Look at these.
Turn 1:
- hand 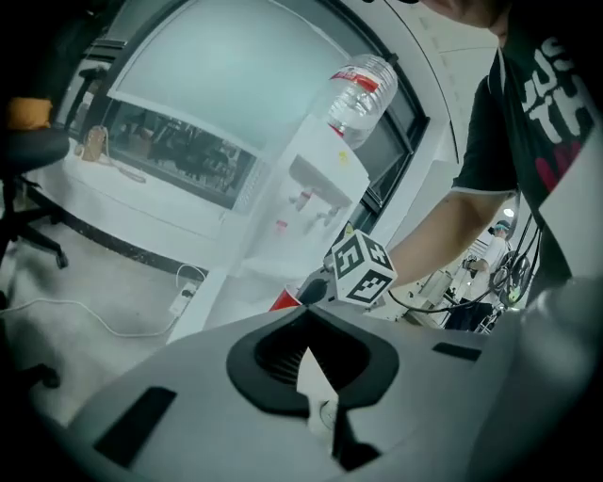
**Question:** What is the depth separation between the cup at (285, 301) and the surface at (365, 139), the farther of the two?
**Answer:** 6.7 in

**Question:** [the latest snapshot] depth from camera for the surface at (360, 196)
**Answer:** 17.4 in

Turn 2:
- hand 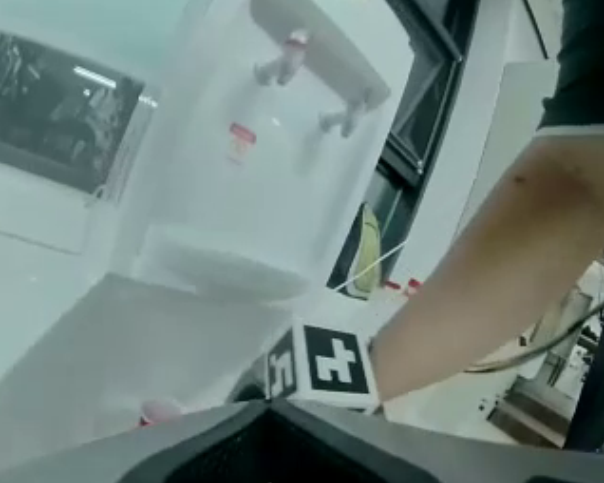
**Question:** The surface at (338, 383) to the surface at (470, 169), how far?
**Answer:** 59.7 in

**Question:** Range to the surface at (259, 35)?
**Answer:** 10.7 in

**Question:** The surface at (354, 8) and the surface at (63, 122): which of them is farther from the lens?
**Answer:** The surface at (63, 122)

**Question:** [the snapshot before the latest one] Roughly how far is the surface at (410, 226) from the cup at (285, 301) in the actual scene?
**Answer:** 56.1 in

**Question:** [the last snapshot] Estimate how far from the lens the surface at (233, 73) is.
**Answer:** 10.8 in

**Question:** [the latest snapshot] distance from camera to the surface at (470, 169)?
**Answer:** 53.8 in

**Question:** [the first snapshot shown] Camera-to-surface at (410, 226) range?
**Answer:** 46.5 in

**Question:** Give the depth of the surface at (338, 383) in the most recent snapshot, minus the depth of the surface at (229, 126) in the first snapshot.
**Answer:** -20.6 in

